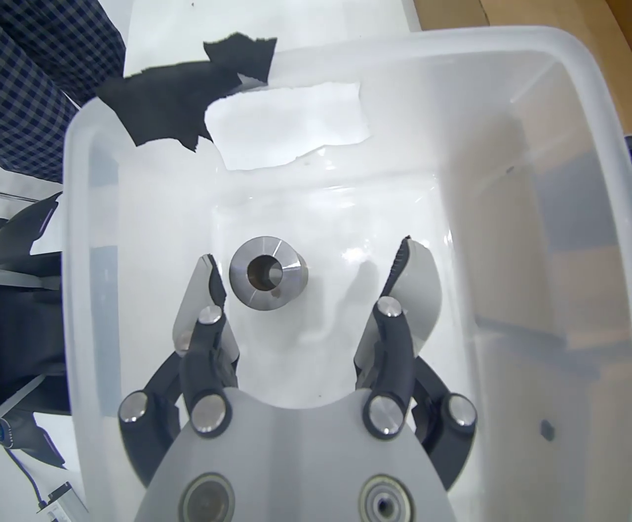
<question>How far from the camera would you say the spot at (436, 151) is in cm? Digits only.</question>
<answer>14.2</answer>
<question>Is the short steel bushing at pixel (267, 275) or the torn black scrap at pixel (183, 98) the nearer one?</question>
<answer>torn black scrap</answer>
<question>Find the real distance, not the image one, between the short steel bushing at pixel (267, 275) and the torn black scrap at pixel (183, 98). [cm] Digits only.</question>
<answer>8.4</answer>
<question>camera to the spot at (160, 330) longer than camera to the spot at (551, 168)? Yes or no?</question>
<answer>yes</answer>
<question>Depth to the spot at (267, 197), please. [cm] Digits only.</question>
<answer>17.2</answer>
